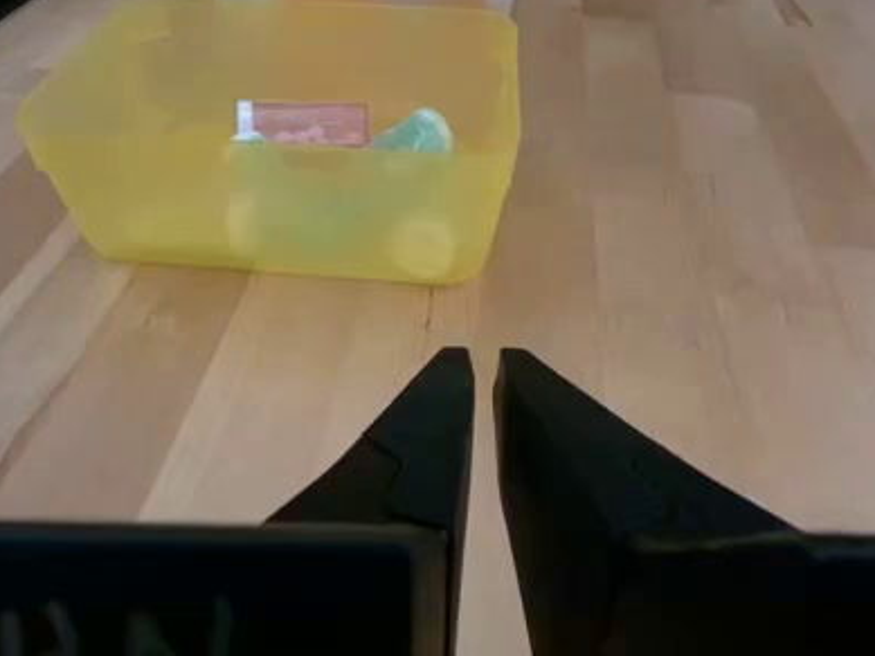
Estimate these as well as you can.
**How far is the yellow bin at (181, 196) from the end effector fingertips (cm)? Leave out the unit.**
20.1

